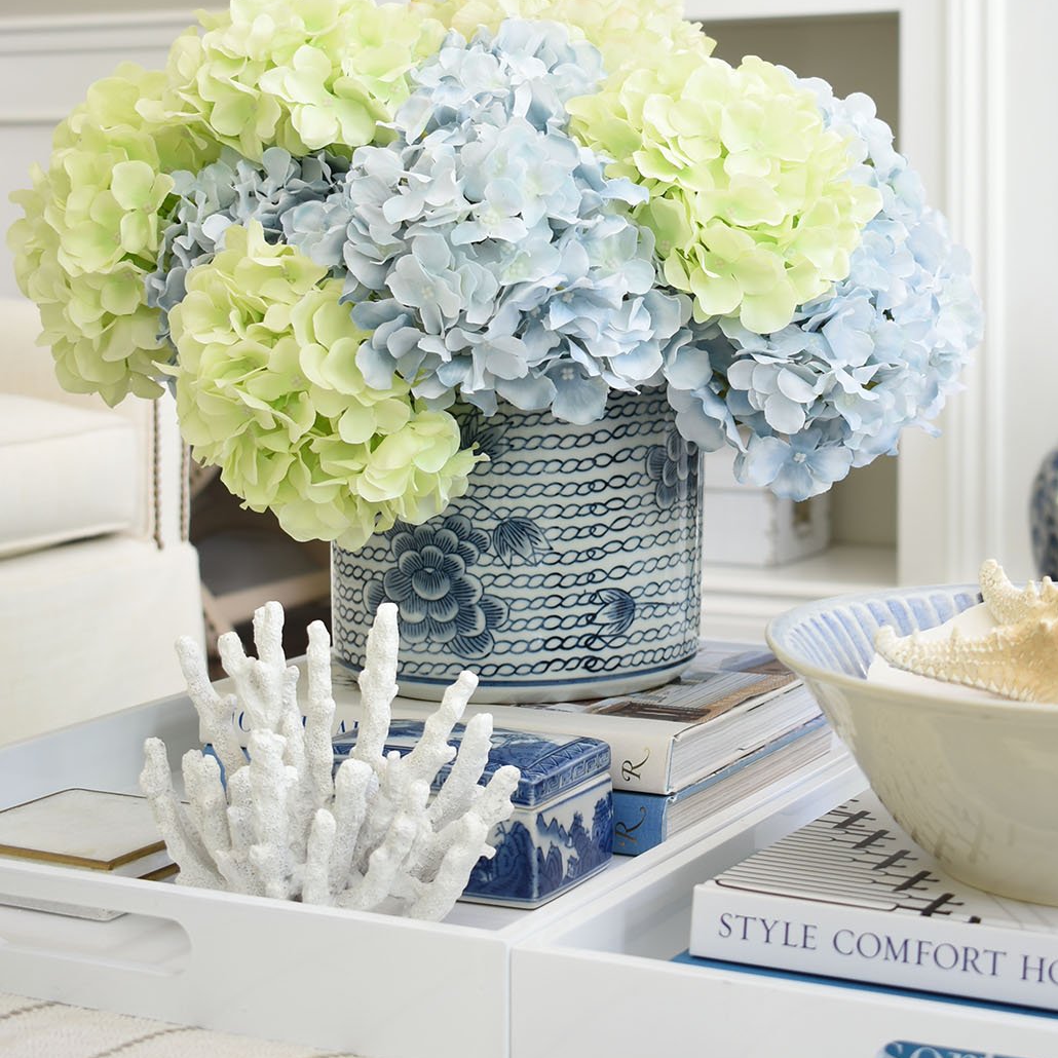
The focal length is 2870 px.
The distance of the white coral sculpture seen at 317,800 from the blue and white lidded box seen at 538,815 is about 0.1 m.
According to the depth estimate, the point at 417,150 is 1.4 m from the camera.
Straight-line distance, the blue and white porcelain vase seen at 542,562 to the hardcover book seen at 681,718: 0.1 m.
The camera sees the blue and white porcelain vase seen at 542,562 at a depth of 1.5 m.
